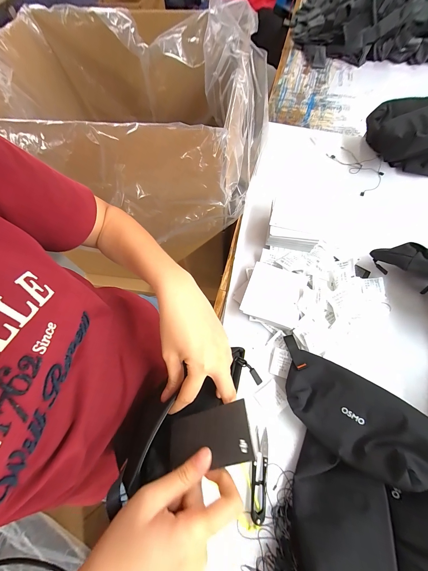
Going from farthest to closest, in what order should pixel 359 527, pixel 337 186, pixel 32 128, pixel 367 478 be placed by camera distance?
pixel 337 186
pixel 32 128
pixel 367 478
pixel 359 527

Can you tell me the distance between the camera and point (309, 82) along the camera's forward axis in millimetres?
829

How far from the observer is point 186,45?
1.896 ft

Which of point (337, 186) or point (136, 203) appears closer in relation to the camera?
point (136, 203)

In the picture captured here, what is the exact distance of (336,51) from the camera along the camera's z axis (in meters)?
0.99

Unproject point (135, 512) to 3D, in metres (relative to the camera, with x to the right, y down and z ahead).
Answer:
(-0.061, 0.176, 0.172)

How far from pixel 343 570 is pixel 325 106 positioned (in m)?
1.07

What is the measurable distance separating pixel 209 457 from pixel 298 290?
0.932 feet

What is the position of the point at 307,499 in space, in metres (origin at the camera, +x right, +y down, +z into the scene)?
(0.117, 0.267, 0.276)

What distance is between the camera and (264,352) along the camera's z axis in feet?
1.23

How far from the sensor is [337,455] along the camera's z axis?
0.28 metres

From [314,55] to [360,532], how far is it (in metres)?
1.38

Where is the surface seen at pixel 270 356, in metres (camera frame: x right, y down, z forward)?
(0.095, 0.120, 0.373)

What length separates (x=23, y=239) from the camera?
0.20 meters

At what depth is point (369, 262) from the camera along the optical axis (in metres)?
0.45

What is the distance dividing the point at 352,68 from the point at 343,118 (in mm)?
438

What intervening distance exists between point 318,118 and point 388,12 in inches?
27.98

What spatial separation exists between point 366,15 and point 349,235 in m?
1.13

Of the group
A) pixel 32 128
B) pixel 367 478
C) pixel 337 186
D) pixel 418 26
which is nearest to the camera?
pixel 367 478

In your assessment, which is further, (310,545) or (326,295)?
(326,295)

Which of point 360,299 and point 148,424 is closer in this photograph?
point 148,424

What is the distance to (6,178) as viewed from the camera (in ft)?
0.62

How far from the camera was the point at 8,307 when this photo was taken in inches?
6.62
